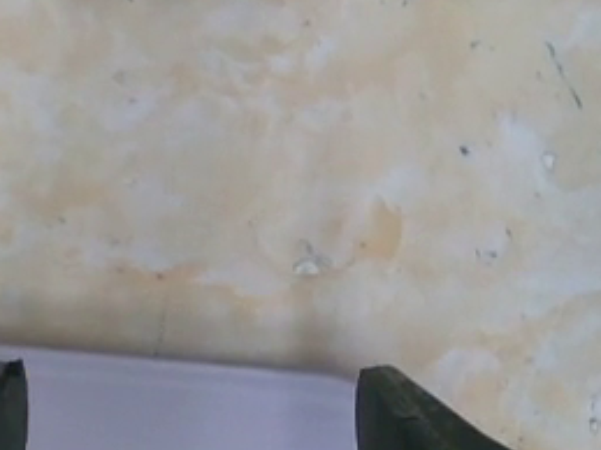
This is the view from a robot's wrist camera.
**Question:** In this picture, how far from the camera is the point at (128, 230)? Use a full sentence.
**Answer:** The point at (128, 230) is at a depth of 314 mm.

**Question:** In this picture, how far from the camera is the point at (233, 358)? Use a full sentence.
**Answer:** The point at (233, 358) is at a depth of 302 mm.

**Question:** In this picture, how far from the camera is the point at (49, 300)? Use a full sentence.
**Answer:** The point at (49, 300) is at a depth of 315 mm.

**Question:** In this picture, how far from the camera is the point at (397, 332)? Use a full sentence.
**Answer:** The point at (397, 332) is at a depth of 296 mm.

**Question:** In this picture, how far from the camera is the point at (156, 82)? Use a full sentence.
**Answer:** The point at (156, 82) is at a depth of 320 mm.

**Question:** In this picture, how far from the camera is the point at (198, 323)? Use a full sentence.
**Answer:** The point at (198, 323) is at a depth of 306 mm.

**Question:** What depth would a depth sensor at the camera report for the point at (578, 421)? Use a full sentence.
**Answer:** The range from the camera to the point at (578, 421) is 284 mm.

